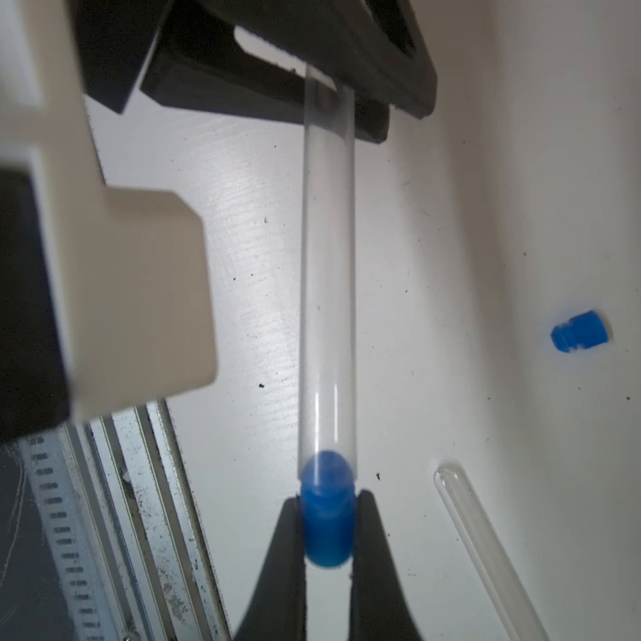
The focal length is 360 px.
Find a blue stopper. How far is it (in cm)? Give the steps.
Position in the image: (329, 484)
Endpoints: (300, 509), (354, 509)
Apparent span = 354 - 300 = 54 px
Physical span ~ 1.3 cm
Depth = focal length * physical span / apparent span = 360 * 1.3 / 54 = 8.7 cm
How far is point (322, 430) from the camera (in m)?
0.09
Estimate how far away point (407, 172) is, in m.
0.19
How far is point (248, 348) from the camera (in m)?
0.23
